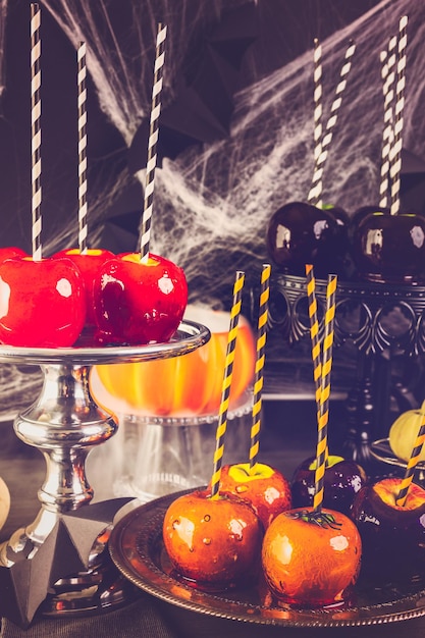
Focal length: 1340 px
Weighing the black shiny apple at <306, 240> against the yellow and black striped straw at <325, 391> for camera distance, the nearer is the yellow and black striped straw.
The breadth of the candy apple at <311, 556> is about 7.3 centimetres.
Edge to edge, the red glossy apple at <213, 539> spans 7.8 centimetres.
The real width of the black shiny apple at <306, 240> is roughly 7.0 centimetres.
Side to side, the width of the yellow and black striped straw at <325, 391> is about 0.6 centimetres.
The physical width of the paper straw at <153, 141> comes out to 0.6 centimetres.
